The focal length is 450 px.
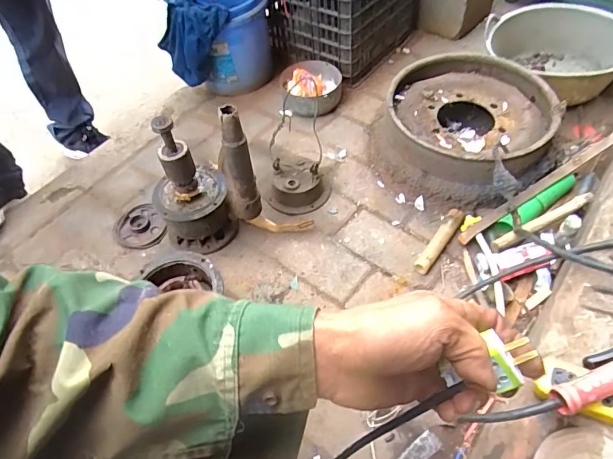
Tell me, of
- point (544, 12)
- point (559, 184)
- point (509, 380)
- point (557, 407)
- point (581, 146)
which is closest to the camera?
point (509, 380)

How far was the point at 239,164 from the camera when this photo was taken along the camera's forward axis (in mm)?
899

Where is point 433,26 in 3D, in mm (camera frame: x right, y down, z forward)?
(416, -668, 1482)

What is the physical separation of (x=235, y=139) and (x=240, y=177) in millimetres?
98

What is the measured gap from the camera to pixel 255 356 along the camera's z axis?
26.5 cm

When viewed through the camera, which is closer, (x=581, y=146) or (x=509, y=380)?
(x=509, y=380)

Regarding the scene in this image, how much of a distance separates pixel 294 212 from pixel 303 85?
0.423 meters

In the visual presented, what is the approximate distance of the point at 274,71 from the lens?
5.309ft

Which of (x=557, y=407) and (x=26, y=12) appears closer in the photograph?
(x=557, y=407)

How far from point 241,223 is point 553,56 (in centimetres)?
111.3

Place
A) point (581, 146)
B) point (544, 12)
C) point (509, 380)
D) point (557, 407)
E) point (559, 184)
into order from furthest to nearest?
point (544, 12) > point (581, 146) > point (559, 184) > point (557, 407) > point (509, 380)

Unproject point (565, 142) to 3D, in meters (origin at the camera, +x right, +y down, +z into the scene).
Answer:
(0.690, -0.232, 1.197)

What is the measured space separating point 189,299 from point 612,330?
0.698 metres

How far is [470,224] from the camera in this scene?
1.030 meters

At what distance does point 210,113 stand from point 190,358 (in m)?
1.234

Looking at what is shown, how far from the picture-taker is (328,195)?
3.721ft

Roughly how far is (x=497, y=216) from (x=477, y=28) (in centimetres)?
84.1

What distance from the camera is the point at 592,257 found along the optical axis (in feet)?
2.614

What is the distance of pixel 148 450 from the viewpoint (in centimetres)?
28.8

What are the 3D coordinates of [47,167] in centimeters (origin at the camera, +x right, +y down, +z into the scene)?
(-98.8, -23.7, 170.5)

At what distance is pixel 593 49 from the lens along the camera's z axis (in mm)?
1357

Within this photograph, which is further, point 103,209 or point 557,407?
point 103,209

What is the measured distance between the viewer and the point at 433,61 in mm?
1180
